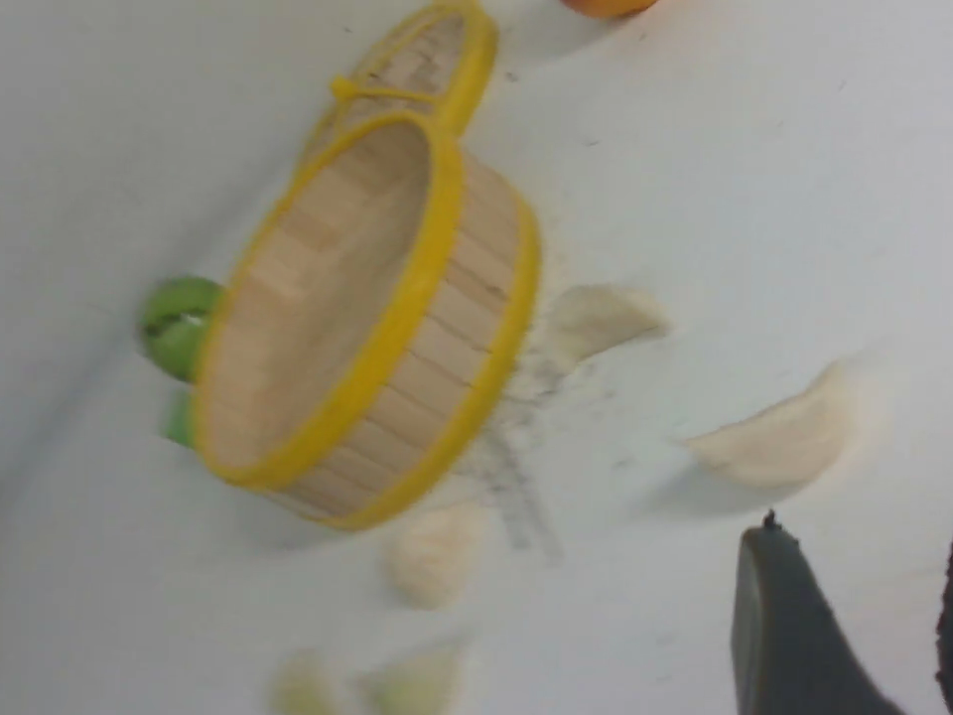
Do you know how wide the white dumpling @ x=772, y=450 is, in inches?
1.0
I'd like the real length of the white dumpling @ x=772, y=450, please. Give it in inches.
1.8
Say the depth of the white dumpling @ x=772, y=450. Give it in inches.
10.8
